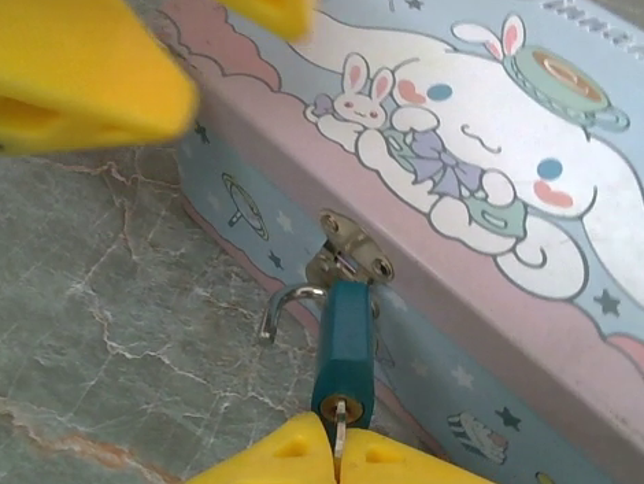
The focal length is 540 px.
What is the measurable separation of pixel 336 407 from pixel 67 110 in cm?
7.3

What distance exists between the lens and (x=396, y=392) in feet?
0.507

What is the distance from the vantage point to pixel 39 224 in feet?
0.625

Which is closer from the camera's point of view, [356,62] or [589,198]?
[589,198]

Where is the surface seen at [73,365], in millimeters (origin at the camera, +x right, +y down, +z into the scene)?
(-75, 37, 163)

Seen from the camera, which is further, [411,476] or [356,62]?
[356,62]

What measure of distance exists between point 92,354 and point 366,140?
0.107 meters

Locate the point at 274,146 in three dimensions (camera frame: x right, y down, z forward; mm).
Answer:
(-11, -22, 126)

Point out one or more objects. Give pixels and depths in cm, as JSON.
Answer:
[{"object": "key", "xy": [339, 427], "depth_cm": 8.9}, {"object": "padlock", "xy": [345, 346], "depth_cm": 9.9}, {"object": "pale blue cartoon tin", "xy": [556, 202], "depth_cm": 12.1}, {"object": "silver hasp", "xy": [359, 250], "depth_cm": 12.3}]

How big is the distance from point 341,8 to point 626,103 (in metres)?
0.085

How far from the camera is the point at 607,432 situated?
0.310 ft

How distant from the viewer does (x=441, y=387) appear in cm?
13.2

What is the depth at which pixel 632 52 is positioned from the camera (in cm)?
16.0

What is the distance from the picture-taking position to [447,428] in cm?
14.2

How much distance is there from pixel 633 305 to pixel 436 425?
2.52 inches

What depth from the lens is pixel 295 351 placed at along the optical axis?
0.173 m

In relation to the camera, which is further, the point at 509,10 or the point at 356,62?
the point at 509,10

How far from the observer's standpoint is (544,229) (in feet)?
0.379
